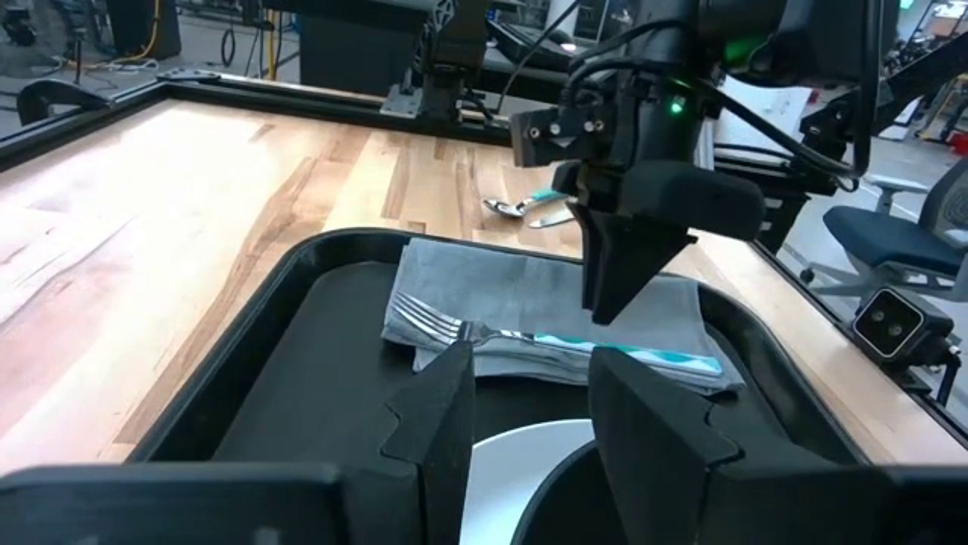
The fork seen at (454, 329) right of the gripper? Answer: nope
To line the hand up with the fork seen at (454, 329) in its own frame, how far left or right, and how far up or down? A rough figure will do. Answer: 3 centimetres left and 9 centimetres down
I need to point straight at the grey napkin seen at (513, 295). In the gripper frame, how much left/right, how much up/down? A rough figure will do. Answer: 1 centimetre to the right / 8 centimetres down
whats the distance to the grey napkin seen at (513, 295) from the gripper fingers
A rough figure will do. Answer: 26 centimetres
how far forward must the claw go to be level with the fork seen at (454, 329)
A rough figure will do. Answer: 19 centimetres
